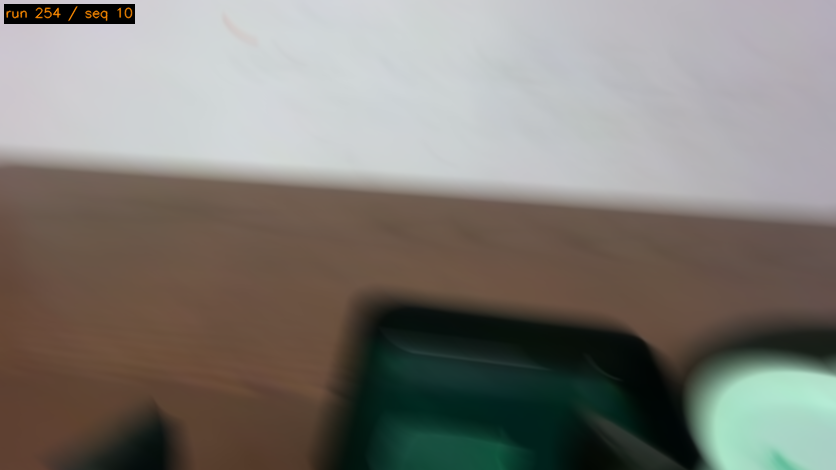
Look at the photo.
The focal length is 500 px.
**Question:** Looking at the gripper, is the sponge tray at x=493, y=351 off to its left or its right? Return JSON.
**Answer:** {"estimate": "right"}

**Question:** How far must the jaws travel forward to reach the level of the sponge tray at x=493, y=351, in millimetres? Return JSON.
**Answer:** {"estimate_mm": 217}

